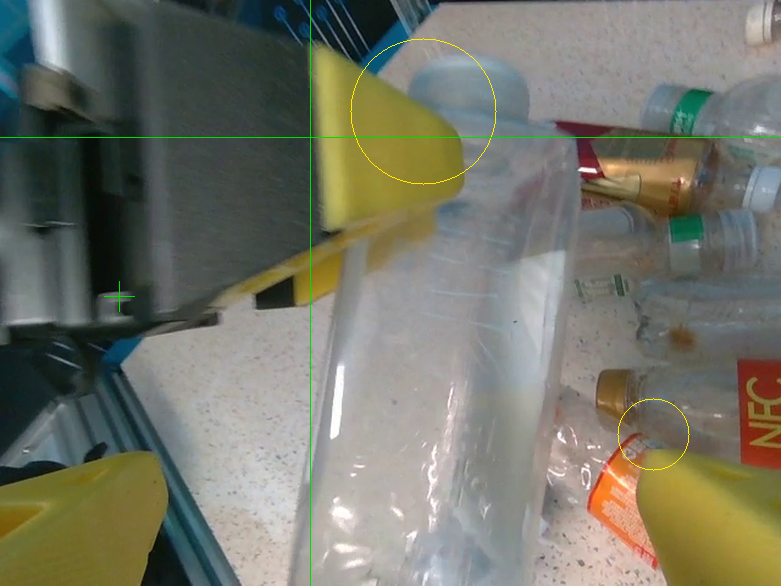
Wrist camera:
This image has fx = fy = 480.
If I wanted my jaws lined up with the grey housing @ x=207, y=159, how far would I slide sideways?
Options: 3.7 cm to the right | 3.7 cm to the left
3.7 cm to the left
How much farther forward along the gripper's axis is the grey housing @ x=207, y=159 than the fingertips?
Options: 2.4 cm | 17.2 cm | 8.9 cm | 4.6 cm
2.4 cm
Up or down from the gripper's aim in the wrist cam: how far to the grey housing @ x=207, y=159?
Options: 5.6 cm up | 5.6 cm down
5.6 cm up
